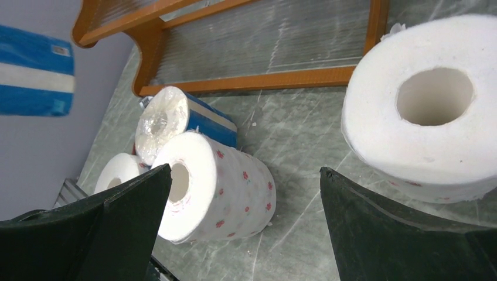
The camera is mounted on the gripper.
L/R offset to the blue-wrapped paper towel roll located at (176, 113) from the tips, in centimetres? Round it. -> Close to 9 centimetres to the left.
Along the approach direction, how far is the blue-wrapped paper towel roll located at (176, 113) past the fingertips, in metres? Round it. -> 0.15 metres forward.
